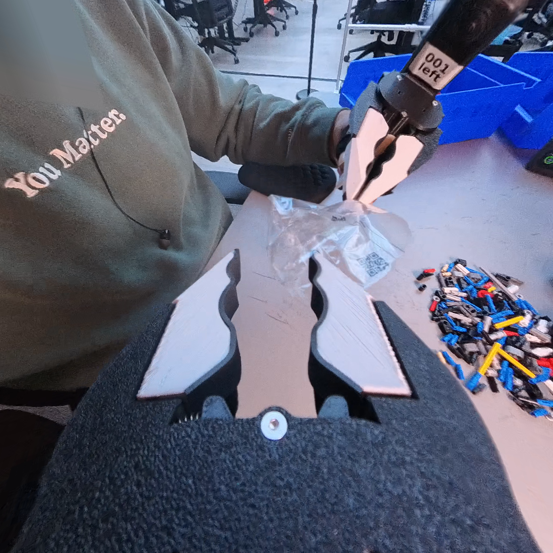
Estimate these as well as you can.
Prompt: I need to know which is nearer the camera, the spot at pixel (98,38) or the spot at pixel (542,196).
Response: the spot at pixel (98,38)

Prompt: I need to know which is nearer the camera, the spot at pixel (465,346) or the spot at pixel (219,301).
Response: the spot at pixel (219,301)

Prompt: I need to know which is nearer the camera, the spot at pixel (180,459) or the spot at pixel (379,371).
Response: the spot at pixel (180,459)

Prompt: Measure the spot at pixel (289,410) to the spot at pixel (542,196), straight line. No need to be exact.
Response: 22 inches

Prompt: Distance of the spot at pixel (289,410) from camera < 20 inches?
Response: yep

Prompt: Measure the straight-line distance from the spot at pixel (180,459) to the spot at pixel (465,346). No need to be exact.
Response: 12 inches

